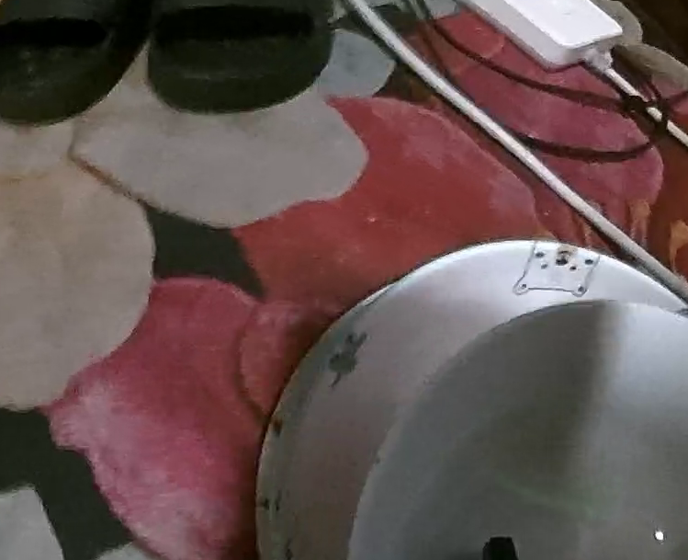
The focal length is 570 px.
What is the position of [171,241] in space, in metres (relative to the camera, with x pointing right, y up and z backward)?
(-0.074, 0.019, -0.238)

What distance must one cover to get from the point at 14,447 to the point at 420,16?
32.9cm

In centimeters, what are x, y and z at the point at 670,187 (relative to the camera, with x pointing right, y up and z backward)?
(19.9, 6.8, -31.4)

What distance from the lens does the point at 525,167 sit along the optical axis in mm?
292

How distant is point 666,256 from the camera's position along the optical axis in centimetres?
28.5

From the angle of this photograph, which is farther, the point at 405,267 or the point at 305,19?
the point at 305,19

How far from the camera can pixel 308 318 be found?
230mm

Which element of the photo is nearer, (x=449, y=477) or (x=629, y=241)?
(x=449, y=477)

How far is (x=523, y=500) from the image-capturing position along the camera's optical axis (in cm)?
11.9

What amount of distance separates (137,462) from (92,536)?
0.033 m

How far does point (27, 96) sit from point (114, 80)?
1.95 inches

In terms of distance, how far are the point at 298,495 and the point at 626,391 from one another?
0.089m

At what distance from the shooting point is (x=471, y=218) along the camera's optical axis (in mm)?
268

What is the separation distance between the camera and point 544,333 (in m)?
0.105

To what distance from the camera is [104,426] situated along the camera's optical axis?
0.645ft

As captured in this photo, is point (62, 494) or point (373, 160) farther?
point (373, 160)

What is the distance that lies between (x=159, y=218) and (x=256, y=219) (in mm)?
44

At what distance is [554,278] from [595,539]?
0.333ft

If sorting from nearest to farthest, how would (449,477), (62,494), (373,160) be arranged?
(449,477) → (62,494) → (373,160)

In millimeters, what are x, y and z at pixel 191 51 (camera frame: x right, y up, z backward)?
(-80, 118, -267)

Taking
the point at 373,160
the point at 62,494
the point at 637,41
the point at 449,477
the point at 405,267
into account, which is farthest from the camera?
the point at 637,41

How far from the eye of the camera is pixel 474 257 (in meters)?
0.183

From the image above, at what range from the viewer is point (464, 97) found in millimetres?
294
